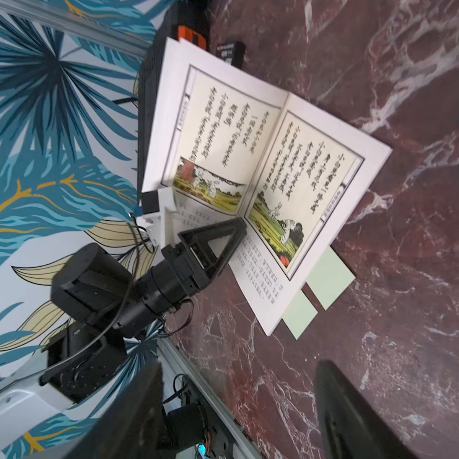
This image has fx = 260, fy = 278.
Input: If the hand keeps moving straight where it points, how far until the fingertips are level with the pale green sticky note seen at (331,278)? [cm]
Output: Approx. 16.2 centimetres
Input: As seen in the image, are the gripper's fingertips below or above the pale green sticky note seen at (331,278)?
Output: Below
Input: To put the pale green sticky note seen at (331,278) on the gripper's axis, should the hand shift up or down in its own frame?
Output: Down
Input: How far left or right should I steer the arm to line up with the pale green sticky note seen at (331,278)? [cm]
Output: 9.9 centimetres right
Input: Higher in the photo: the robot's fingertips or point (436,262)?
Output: Point (436,262)
